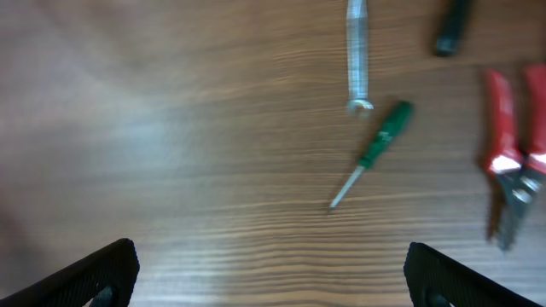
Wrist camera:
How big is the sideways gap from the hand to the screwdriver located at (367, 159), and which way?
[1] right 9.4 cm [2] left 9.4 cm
1

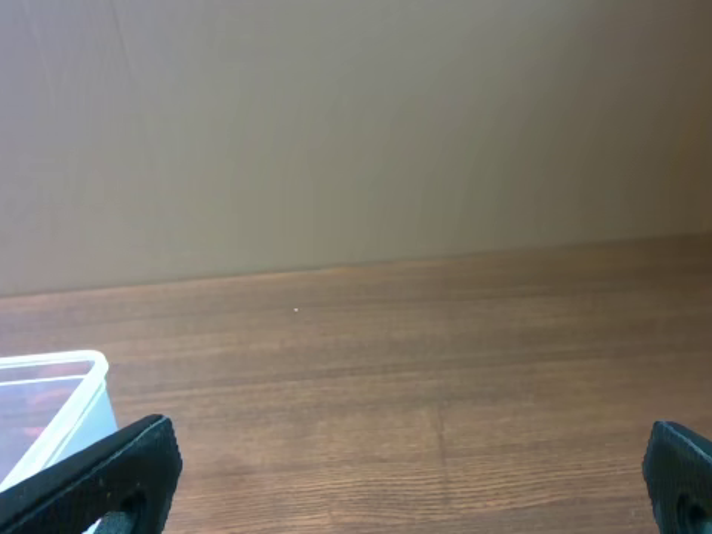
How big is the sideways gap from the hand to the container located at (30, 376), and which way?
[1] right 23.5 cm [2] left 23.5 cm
2

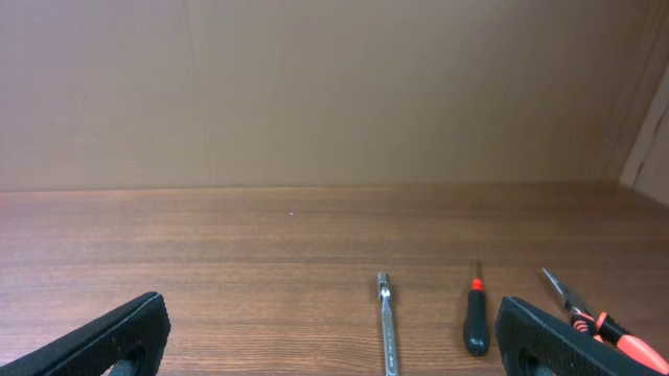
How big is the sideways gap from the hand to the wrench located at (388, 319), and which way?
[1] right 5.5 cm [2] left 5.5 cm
1

